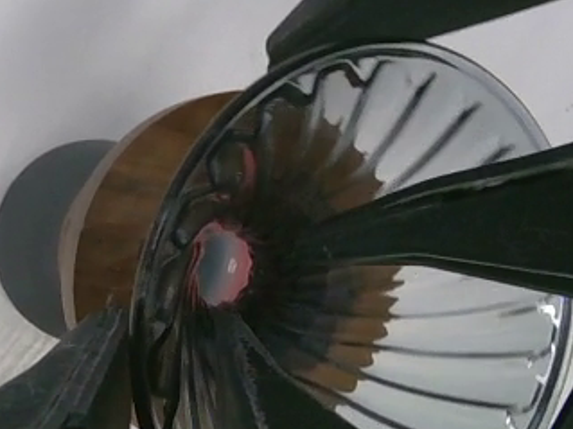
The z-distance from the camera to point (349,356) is 18.9 cm.
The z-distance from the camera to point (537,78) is 46.4 cm.
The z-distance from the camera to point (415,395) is 17.8 cm.
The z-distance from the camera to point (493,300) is 17.6 cm.
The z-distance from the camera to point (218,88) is 34.2 cm.
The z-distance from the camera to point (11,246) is 28.8 cm.
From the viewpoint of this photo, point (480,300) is 17.7 cm away.
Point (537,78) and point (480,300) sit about 32.4 cm from each other.
